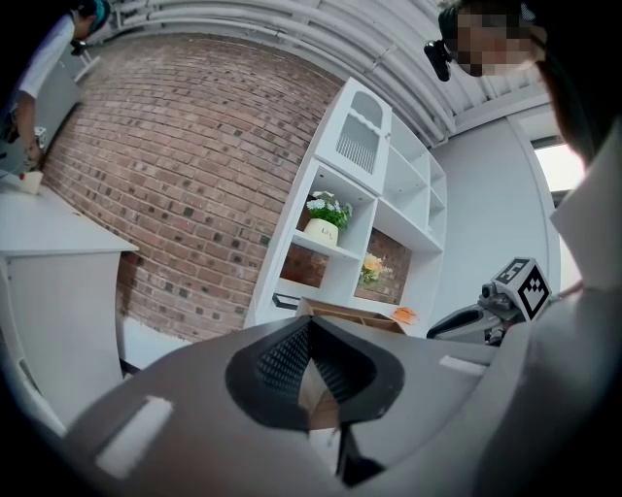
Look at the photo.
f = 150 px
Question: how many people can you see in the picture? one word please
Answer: two

Question: Which is the more faraway one, the spot at pixel 433,196 or the box at 351,315?
Answer: the spot at pixel 433,196

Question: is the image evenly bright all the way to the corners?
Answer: no, the corners are dark

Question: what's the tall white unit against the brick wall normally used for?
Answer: storing and displaying things

